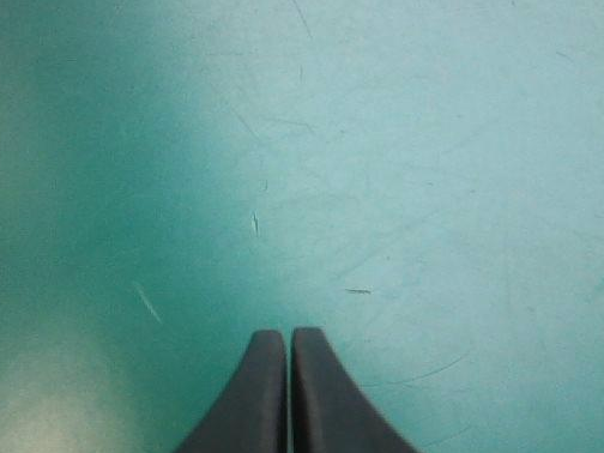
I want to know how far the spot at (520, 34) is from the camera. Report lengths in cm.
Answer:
roughly 26.4 centimeters
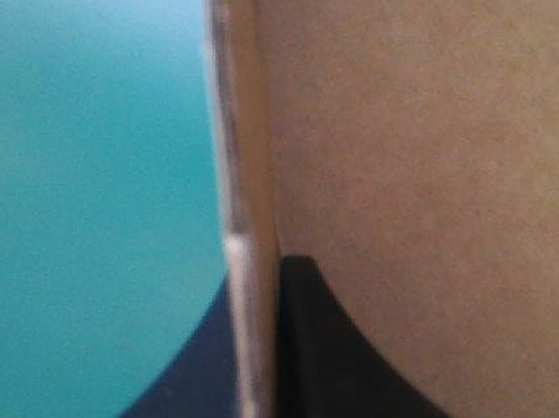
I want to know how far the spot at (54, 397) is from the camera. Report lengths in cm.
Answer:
roughly 42.8 centimeters
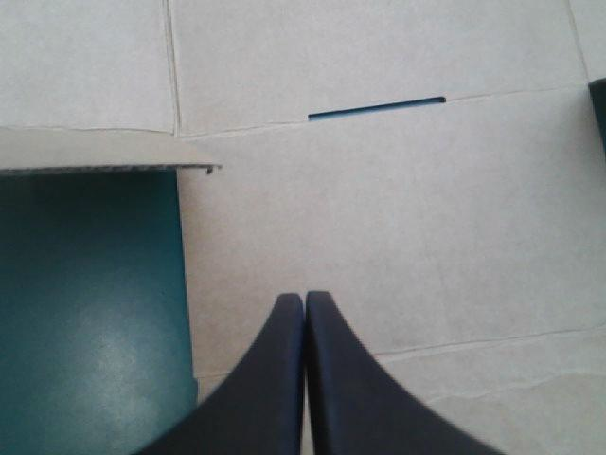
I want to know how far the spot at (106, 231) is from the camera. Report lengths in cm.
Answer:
roughly 20.3 centimeters
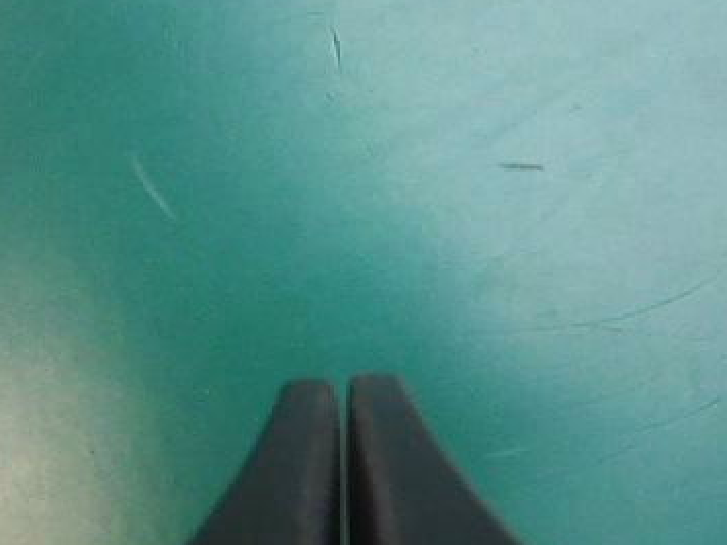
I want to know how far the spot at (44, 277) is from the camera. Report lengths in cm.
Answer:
roughly 23.7 centimeters
